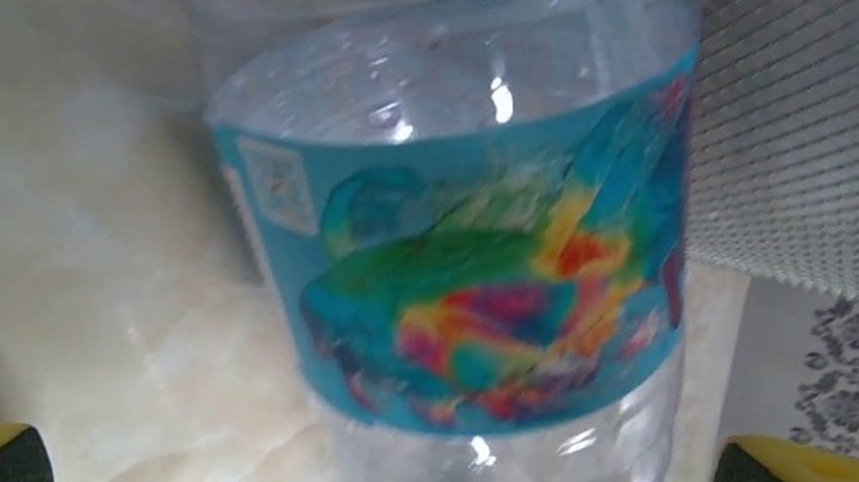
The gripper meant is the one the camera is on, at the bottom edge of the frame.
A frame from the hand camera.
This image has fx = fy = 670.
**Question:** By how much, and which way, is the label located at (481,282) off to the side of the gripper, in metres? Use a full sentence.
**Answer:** The lateral move that lines the hand up with the label located at (481,282) is 0.012 m right.

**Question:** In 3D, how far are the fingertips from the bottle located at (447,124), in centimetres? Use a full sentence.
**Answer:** Right now, the bottle located at (447,124) is 5.0 cm from the gripper tips.

